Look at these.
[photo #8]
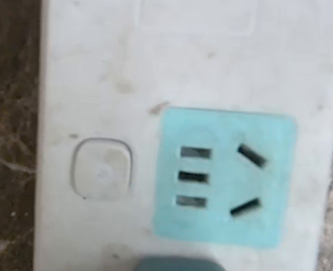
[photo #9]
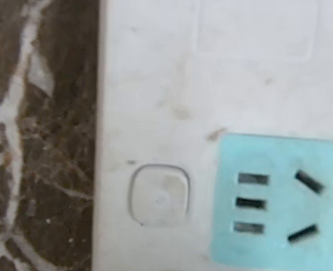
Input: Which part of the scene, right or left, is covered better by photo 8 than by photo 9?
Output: Right.
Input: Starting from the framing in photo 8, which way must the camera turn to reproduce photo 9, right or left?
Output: Left.
